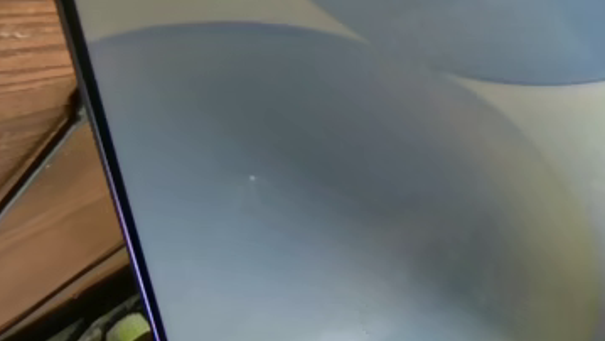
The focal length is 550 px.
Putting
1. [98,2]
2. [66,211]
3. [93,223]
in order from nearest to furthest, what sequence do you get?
[98,2]
[66,211]
[93,223]

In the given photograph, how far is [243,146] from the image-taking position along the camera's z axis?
7.0 centimetres

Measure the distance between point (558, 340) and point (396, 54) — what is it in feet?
0.17

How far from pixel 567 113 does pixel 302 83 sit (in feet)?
0.10

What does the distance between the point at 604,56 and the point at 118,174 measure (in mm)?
60

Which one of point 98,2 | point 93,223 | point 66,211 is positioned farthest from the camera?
point 93,223

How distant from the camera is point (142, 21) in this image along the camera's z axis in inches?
2.47

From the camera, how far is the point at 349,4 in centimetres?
6.0

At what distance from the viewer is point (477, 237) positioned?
7.3 centimetres

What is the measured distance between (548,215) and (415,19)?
0.03 meters

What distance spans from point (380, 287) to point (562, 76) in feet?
0.12

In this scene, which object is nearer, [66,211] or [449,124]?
[449,124]

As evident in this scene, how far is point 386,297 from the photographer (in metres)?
0.08

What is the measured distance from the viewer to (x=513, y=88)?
0.202 feet

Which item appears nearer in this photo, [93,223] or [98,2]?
[98,2]

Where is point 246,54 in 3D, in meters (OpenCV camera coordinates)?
(-0.006, -0.013, 0.064)

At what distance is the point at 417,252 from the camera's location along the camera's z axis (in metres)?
0.07

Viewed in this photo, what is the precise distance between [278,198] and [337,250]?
0.01m

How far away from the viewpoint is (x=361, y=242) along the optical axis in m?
0.07

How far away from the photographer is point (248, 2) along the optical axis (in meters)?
0.06

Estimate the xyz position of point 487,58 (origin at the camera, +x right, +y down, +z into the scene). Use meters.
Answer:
(0.021, -0.013, 0.060)

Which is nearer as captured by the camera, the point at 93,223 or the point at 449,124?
the point at 449,124

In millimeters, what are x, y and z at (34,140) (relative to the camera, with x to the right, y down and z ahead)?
(-101, -11, 222)
